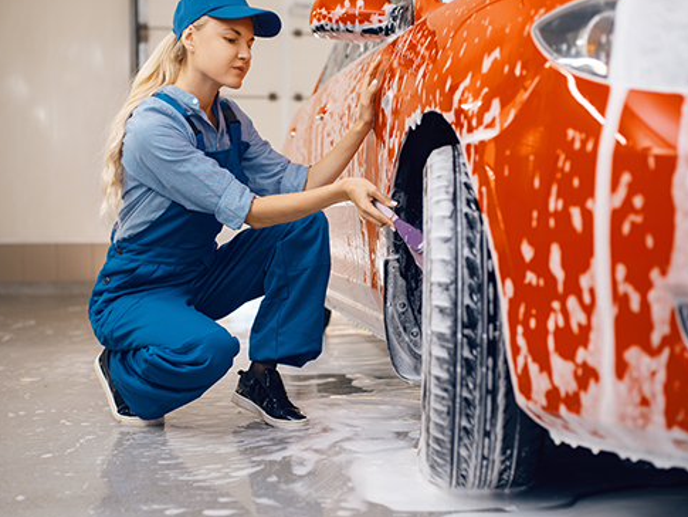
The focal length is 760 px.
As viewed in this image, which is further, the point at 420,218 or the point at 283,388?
the point at 283,388

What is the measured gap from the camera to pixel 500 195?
1092 millimetres

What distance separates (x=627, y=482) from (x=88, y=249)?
5.36 metres

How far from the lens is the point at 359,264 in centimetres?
199

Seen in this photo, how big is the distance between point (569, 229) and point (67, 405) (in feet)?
5.37

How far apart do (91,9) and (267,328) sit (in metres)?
4.94

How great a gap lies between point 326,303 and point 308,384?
0.48 m

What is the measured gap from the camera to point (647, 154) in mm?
921

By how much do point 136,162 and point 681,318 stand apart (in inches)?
51.9

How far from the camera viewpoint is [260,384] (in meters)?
1.99

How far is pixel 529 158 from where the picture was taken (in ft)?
3.42

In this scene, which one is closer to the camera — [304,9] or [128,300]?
[128,300]

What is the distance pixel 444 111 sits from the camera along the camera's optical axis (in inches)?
49.5

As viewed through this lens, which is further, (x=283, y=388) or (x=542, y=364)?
(x=283, y=388)

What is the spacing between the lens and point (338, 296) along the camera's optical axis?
2522 mm

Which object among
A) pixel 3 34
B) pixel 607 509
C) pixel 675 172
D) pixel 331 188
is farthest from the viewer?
pixel 3 34

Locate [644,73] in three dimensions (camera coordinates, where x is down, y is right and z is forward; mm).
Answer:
(-230, 372, 957)

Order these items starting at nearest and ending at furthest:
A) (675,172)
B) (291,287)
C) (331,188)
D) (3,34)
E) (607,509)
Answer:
(675,172) < (607,509) < (331,188) < (291,287) < (3,34)

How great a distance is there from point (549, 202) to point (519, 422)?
40cm

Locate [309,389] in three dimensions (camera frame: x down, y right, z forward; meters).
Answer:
(0.41, -0.11, 2.36)

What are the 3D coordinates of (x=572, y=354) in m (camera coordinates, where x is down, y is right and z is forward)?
(0.13, 0.30, 1.01)

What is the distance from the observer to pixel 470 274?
1.18 metres

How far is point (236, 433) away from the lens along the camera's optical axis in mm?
1845
